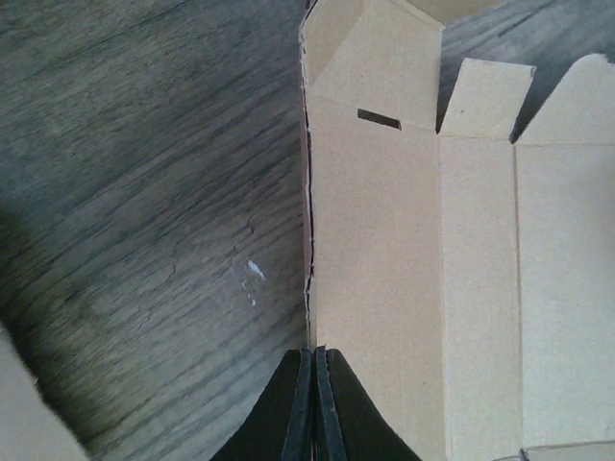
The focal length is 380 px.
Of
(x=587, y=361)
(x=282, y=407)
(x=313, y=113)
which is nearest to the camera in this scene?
(x=282, y=407)

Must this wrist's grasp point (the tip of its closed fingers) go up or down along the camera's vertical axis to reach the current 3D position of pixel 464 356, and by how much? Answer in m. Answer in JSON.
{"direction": "down", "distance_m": 0.032}

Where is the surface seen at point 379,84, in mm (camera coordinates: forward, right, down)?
(185, 33, -73)

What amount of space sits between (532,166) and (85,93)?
245 mm

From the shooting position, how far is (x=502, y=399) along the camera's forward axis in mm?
207

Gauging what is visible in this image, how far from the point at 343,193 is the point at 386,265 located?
0.041 metres

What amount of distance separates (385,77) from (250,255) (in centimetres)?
11.4

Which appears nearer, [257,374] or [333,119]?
[333,119]

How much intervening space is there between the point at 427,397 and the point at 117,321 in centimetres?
16.5

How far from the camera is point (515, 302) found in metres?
0.208

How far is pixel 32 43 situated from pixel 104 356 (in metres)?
0.165

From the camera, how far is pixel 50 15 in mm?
191

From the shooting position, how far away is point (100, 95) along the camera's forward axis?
193 mm

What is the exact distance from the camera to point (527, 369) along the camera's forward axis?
8.23 inches

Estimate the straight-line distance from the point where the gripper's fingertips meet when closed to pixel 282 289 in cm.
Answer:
10.7

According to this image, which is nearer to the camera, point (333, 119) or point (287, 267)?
point (333, 119)

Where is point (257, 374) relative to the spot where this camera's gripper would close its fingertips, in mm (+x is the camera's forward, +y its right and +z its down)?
(104, -29, 40)

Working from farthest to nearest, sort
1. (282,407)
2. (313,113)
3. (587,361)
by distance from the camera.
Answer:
(587,361)
(313,113)
(282,407)

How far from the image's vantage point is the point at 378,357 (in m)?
0.180

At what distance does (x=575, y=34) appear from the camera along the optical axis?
0.215 meters

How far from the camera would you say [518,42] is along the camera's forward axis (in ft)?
0.697

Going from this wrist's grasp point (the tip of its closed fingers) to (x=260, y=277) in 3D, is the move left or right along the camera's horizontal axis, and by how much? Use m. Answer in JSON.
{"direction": "left", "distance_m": 0.027}

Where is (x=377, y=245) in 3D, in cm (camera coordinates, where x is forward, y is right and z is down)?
(18.2, 3.2, 0.6)

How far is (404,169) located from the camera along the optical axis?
192 millimetres

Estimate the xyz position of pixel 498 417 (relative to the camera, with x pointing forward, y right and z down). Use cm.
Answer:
(20.6, 10.3, 10.2)

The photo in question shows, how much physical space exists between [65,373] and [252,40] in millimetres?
199
